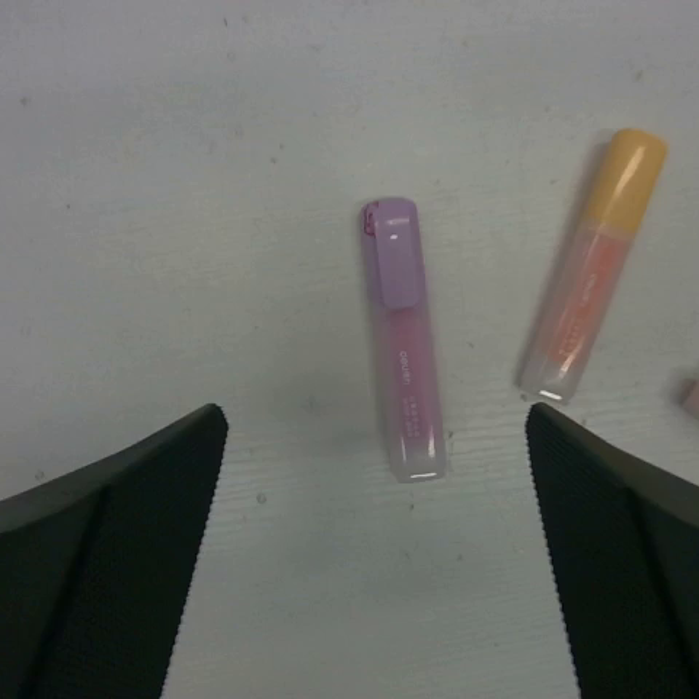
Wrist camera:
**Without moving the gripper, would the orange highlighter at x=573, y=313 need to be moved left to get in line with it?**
yes

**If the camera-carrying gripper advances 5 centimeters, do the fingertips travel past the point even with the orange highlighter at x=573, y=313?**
no

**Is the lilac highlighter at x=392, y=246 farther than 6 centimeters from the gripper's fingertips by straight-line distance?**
yes

